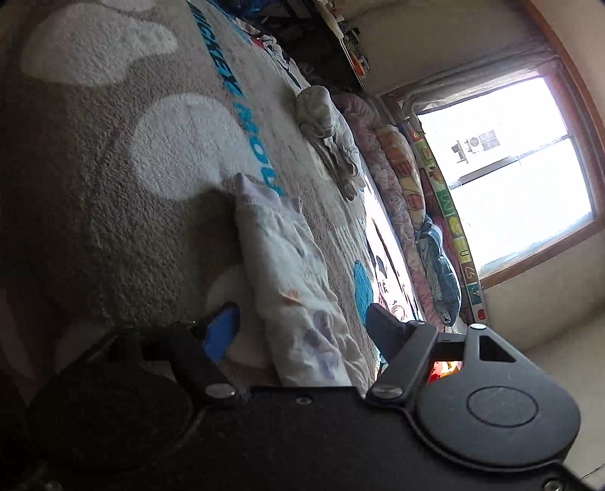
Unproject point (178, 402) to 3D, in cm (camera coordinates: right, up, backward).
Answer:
(-2.9, -3.7, -5.3)

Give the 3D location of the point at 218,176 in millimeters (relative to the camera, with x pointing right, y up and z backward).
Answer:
(-55, 43, -173)

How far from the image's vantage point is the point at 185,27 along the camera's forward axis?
0.195m

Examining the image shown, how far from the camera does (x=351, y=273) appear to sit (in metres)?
0.356

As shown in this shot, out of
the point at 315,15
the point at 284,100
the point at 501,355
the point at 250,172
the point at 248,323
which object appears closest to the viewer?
the point at 501,355

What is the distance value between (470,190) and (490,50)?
3.482 feet

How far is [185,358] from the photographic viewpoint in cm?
7.1

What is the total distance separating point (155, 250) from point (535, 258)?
224.8 centimetres

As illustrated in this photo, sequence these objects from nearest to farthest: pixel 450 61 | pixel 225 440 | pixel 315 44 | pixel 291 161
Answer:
pixel 225 440 → pixel 291 161 → pixel 315 44 → pixel 450 61

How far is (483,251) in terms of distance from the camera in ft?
5.677

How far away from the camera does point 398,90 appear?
1.608 m

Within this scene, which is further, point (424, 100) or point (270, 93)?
point (424, 100)

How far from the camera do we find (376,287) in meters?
0.467

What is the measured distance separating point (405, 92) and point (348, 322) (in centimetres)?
175.6

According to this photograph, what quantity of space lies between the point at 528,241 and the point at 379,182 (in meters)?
1.350

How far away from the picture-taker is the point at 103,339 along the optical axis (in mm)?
75

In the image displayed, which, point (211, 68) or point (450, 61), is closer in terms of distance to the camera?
point (211, 68)

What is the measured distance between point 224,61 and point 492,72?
1.911m

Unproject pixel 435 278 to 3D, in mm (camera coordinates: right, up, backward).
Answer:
(688, -182, -1360)

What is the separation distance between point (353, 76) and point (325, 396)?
174.9 centimetres

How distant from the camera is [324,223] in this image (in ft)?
1.097

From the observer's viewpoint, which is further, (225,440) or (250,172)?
(250,172)

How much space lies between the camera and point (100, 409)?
44 mm
